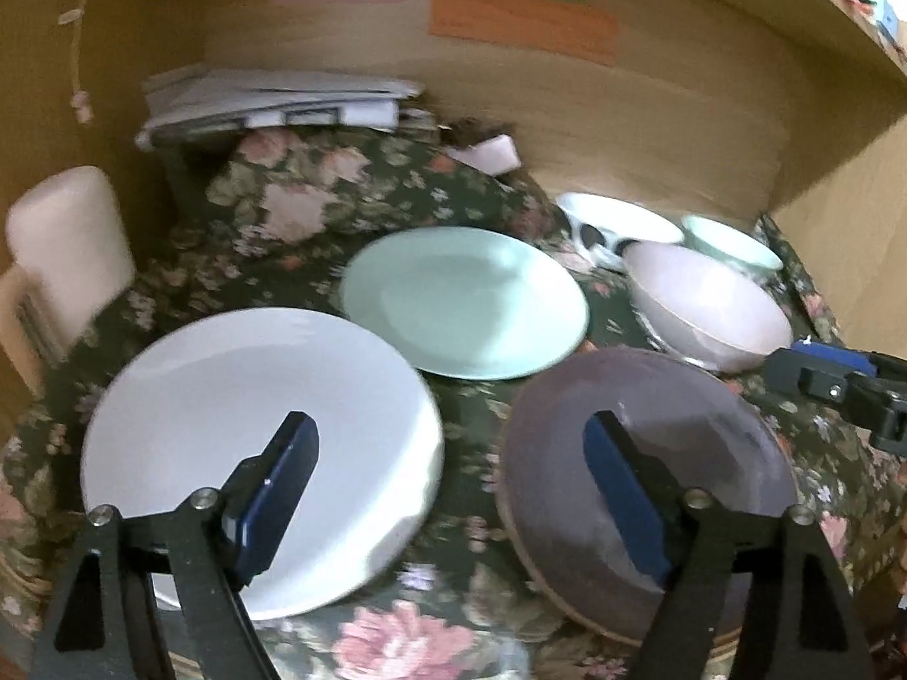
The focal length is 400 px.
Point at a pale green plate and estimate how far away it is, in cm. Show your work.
Pixel: (471, 303)
Opposite edges: (343, 278), (587, 327)
Apparent span = sqrt((587 - 343)^2 + (327 - 278)^2) = 249 px
Physical span ≈ 18.4 cm
Distance from the camera = focal length * physical span / apparent span = 400 * 18.4 / 249 = 29.6 cm
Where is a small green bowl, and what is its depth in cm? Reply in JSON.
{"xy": [724, 235], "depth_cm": 44.2}
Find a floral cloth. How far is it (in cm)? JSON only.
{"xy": [449, 644], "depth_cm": 12.5}
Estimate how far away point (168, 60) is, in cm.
26.2
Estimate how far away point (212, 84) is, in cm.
27.8
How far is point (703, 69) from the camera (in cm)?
34.8
